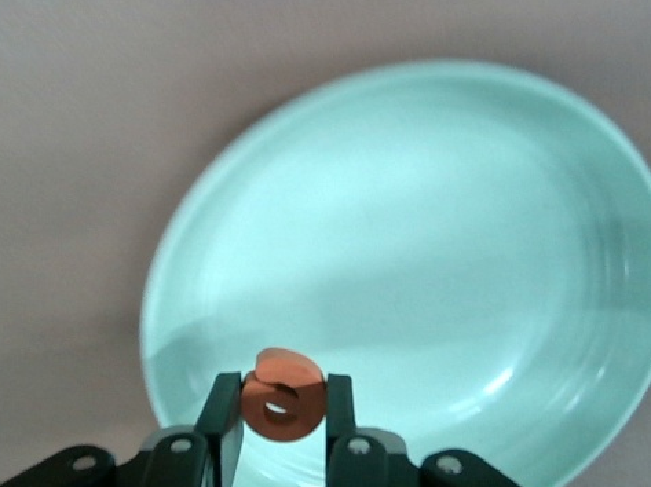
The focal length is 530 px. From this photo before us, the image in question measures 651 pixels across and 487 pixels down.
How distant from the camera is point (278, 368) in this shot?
151 mm

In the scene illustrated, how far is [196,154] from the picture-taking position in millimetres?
188

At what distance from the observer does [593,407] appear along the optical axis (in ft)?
0.760

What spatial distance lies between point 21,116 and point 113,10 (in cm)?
4.8

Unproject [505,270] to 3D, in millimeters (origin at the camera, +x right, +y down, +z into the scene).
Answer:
(72, 11, 215)

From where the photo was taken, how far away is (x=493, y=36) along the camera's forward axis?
0.187 metres

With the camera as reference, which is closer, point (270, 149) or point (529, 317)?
point (270, 149)

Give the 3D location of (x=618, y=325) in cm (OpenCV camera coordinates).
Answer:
(12.0, 3.3, 22.0)

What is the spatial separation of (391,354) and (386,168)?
0.079 meters

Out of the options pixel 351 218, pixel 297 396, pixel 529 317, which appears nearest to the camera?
pixel 297 396

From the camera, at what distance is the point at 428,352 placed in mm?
225

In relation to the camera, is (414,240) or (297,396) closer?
(297,396)

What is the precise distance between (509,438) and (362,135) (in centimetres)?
15.4

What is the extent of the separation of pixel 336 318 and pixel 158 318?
2.69 inches

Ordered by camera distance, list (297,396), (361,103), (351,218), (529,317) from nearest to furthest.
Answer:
(297,396), (361,103), (351,218), (529,317)

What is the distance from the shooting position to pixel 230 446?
14.2 cm

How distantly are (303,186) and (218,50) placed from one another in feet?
0.181

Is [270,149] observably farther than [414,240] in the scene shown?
No

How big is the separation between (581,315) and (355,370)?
9.6 centimetres

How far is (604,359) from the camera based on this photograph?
0.741 feet

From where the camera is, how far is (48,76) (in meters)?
0.173

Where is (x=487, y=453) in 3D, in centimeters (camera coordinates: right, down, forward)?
(7.3, 9.4, 24.3)

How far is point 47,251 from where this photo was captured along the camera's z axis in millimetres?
194
